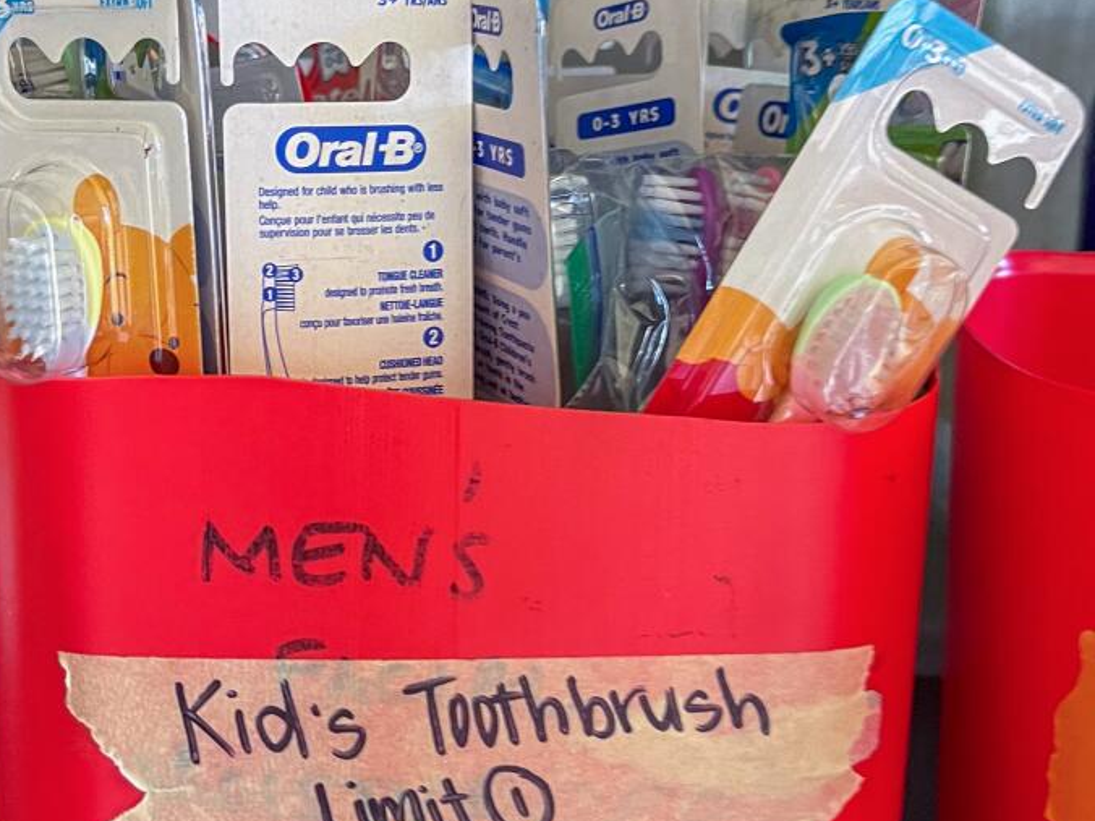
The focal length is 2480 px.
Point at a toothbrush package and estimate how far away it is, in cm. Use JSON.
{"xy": [72, 169], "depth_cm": 54.1}
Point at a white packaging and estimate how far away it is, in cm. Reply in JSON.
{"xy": [511, 188], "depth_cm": 56.4}
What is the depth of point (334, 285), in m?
0.552
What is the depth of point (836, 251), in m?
0.533
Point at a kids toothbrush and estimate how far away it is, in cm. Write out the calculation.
Position in the image: (31, 280)
Endpoints: (15, 185), (46, 376)
Size in pixels = sqrt((46 - 15)^2 + (376 - 185)^2) = 193 px
Actual size: about 4.1 cm
Distance = focal length * actual size / size in pixels = 2480 * 4.1 / 193 = 52.7 cm
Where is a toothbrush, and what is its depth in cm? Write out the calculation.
Position in the image: (873, 334)
Endpoints: (791, 420), (948, 259)
Size in pixels = sqrt((948 - 791)^2 + (420 - 259)^2) = 225 px
Actual size: about 4.7 cm
Distance = focal length * actual size / size in pixels = 2480 * 4.7 / 225 = 51.8 cm
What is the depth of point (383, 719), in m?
0.534
